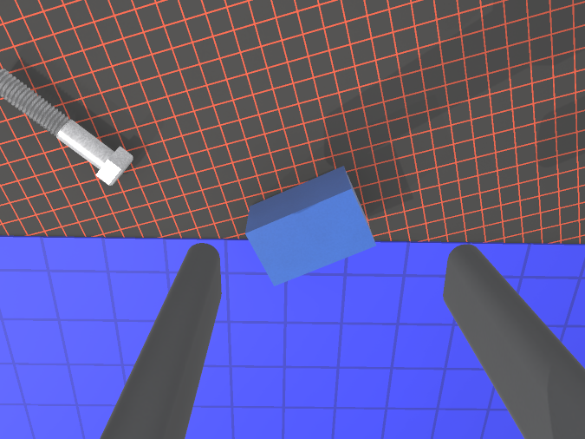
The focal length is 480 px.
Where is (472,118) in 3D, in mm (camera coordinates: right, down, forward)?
(77, -43, 205)

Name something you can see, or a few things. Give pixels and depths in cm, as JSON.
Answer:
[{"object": "bolt", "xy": [61, 127], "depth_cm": 19.3}, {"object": "block", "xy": [308, 226], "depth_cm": 19.3}]

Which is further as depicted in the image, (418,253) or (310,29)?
(418,253)

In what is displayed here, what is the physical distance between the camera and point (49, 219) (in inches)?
8.75

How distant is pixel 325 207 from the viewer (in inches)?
7.46

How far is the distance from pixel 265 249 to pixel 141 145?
7.1cm

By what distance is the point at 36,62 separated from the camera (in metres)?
0.194

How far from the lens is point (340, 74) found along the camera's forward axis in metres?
0.197

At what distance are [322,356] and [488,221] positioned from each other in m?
0.108

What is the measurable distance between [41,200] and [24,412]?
0.132 m

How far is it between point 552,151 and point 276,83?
124mm

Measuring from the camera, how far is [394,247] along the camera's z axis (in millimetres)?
229

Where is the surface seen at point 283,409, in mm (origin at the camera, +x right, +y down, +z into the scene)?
(-5, 107, 271)

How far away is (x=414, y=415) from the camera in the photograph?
0.899 ft

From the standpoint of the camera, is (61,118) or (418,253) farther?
(418,253)

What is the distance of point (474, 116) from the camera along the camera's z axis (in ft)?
0.673

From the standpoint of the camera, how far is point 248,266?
0.233m
